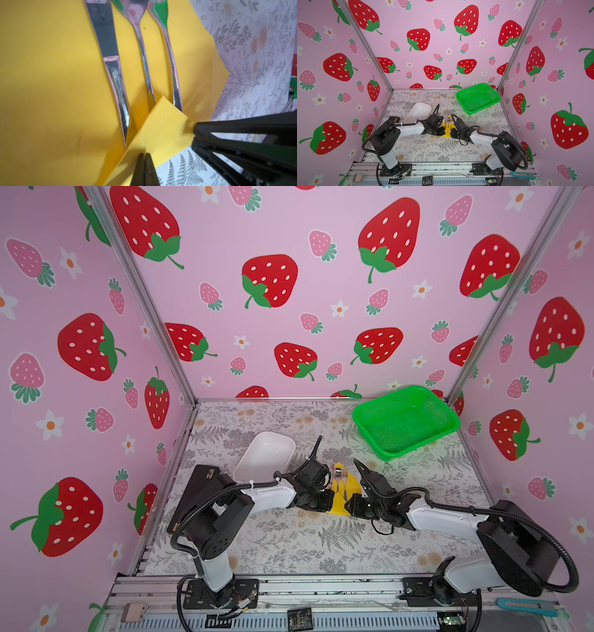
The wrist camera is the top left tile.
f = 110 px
The yellow napkin at (52, 78) lies at a distance from point (124, 45) of about 5.0 cm.
The yellow napkin at (52, 78) lies at roughly 6.4 cm from the camera.
Point (210, 49) sits 13.5 cm from the camera.
Relative to the camera, point (199, 30) sits at a depth of 12.4 cm.
Looking through the camera, point (231, 25) is about 15.8 cm away.
From the camera's viewpoint, the farther of point (175, 148) and point (124, 45) is point (175, 148).
Point (202, 156) sits 10.0 cm from the camera.
In the real scene, point (199, 30) and point (210, 49) are separated by 2.6 cm, point to point.
